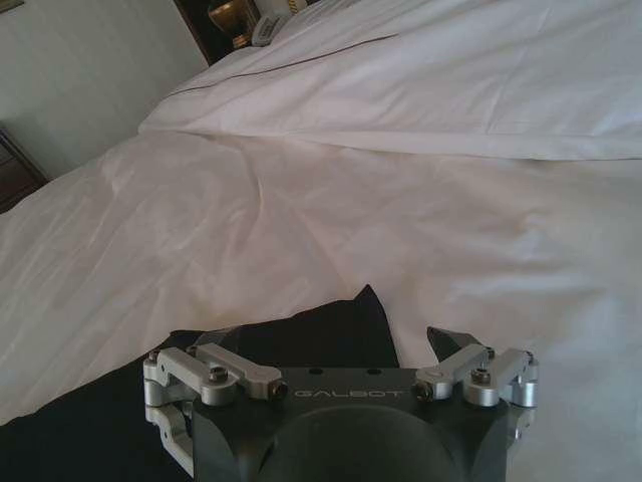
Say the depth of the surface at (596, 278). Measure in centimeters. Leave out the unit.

23.8

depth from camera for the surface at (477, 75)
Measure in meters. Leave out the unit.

0.386

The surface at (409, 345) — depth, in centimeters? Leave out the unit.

26.0

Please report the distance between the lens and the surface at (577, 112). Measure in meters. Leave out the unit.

0.302

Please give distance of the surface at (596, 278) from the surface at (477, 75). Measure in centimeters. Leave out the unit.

23.9

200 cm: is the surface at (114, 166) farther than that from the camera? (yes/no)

no

